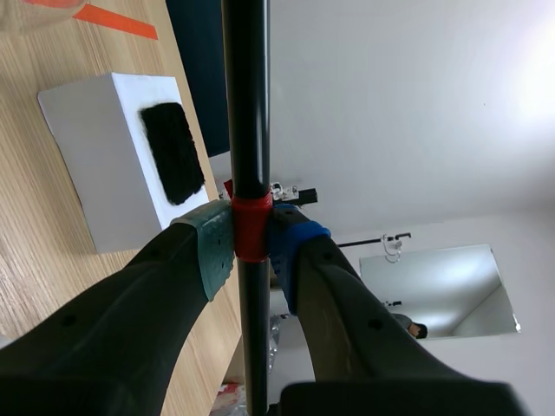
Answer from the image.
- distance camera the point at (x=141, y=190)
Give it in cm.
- roughly 30.1cm
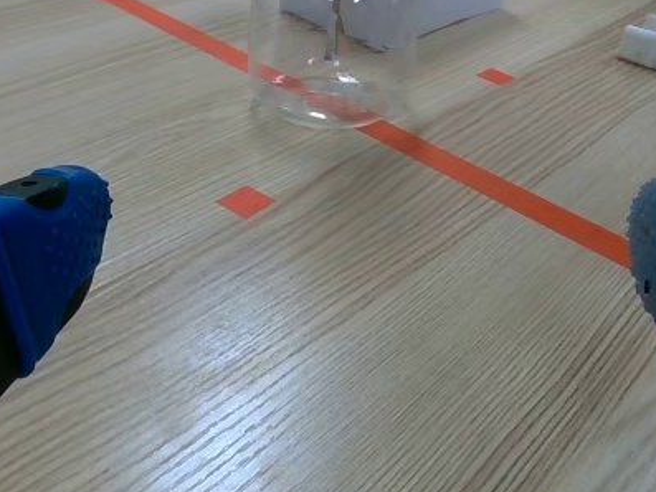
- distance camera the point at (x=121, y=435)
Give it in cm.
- roughly 20.6cm
